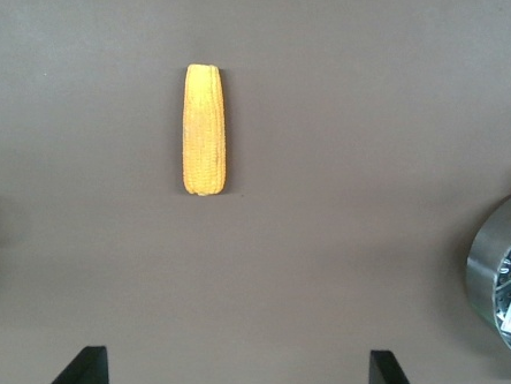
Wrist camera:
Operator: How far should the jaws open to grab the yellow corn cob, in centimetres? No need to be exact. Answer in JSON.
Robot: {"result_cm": 5}
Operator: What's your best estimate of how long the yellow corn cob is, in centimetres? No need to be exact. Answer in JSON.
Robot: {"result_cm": 15}
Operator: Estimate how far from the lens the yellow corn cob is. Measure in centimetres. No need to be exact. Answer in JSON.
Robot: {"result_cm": 52}
